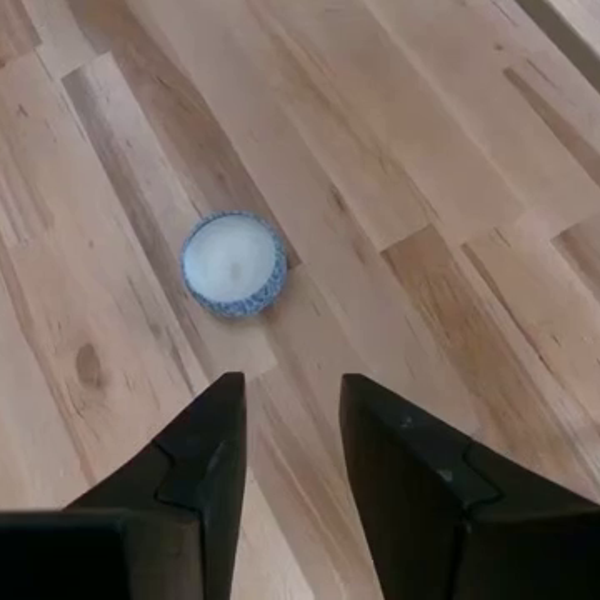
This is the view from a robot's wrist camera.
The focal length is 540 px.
<question>Planning a pinch grasp on the small round candle cup: how wide is it? No need to be exact. Say it as you would aloud.</question>
<answer>six centimetres</answer>
<question>What distance is the small round candle cup from the camera at? No need to be exact. Say it as you would aloud.</question>
<answer>thirty-two centimetres</answer>
